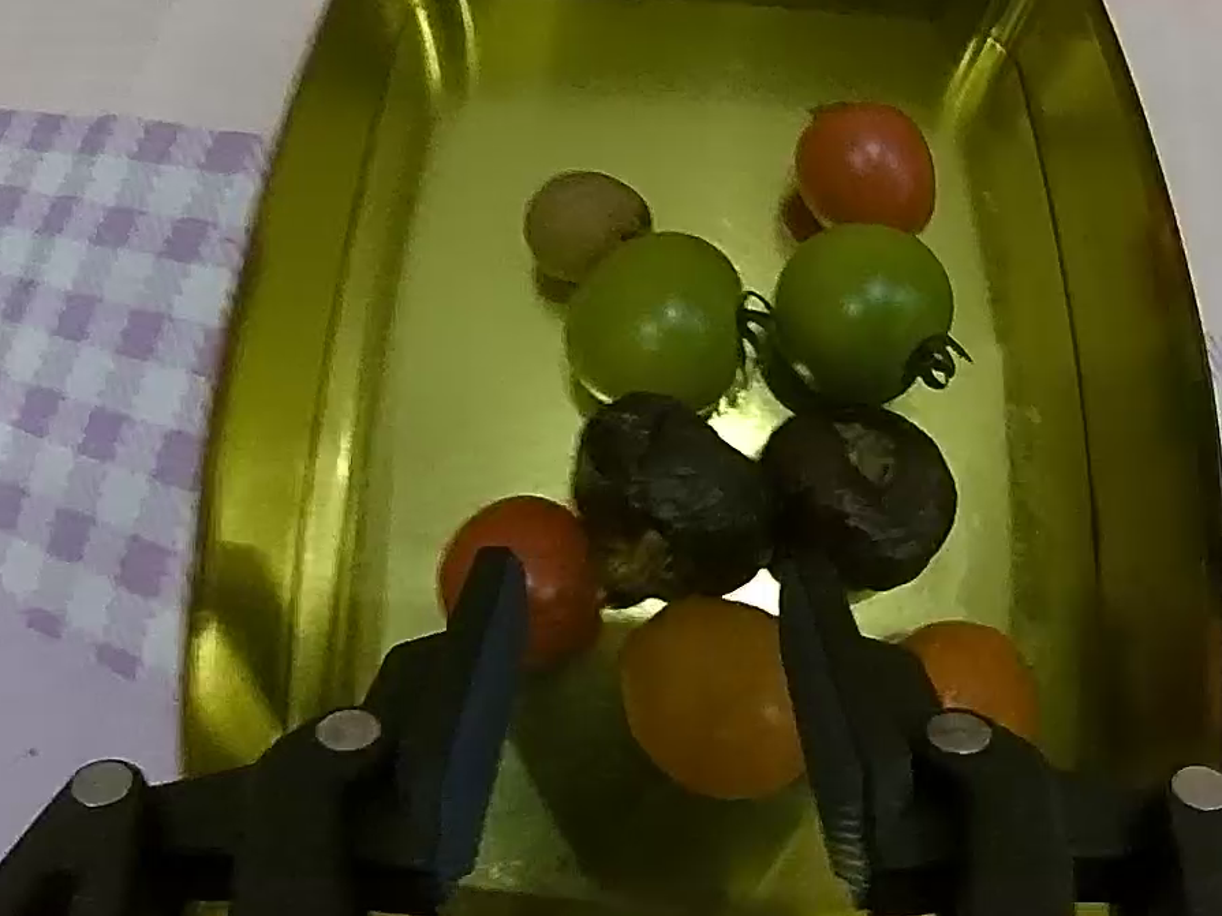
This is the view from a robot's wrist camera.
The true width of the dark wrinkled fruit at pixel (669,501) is 1.3 inches.
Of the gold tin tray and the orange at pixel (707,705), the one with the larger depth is the gold tin tray.
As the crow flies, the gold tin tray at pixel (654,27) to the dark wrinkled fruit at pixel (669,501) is 5.3 inches.
